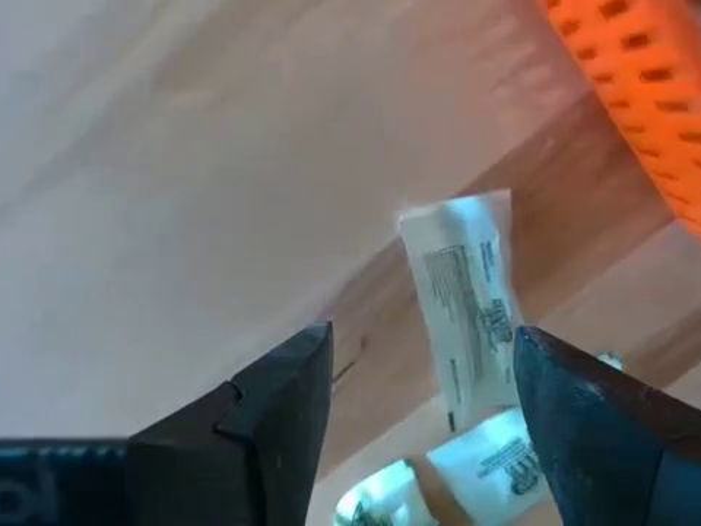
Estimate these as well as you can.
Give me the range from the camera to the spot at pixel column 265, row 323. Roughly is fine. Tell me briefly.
The camera is 134 mm from the spot at pixel column 265, row 323.
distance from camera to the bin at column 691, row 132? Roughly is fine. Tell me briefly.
It's 82 mm away.
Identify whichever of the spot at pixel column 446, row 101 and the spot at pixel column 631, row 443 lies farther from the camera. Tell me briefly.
The spot at pixel column 446, row 101 lies farther out.
